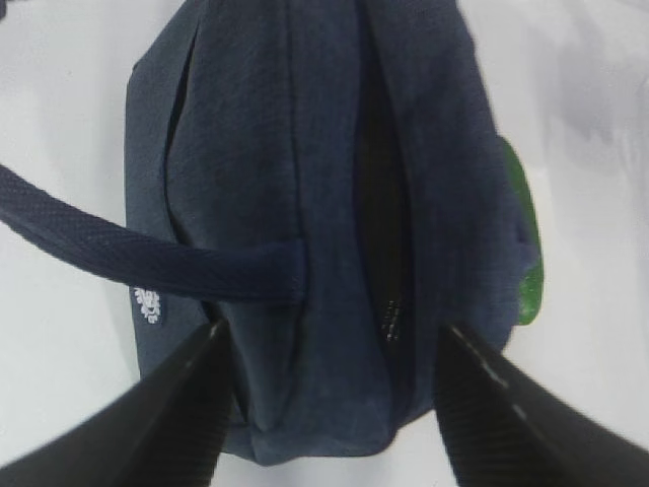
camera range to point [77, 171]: 28.3 cm
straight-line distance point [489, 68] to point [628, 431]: 34.7 cm
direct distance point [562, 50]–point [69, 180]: 48.9 cm
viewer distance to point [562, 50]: 52.7 cm
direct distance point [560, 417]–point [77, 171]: 27.4 cm
